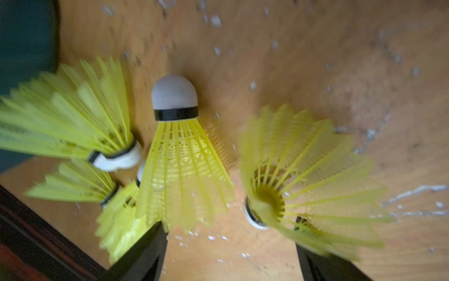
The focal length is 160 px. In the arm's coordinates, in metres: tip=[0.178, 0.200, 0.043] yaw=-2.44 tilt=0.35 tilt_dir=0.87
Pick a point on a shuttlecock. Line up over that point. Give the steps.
Shuttlecock: at (64, 114)
Spot straight below the gripper: (242, 184)
Error right in the picture ~ -0.125 m
Error up in the picture ~ 0.049 m
Picture right, in the arm's axes = (cos(yaw), sin(yaw)) = (cos(-2.44), sin(-2.44)) = (-0.764, -0.645)
Picture up, in the arm's axes = (-sin(yaw), cos(yaw)) = (0.645, -0.764)
Move = error right * picture right + error up * picture up = -0.125 * (-0.764, -0.645) + 0.049 * (0.645, -0.764) = (0.127, 0.043) m
Goal = tip + move = (0.178, 0.200) + (0.127, 0.043) = (0.305, 0.243) m
Distance to move = sqrt(0.127**2 + 0.043**2) = 0.134 m
Lined up to begin with (within 0.02 m)? 0.134 >= 0.02, so no
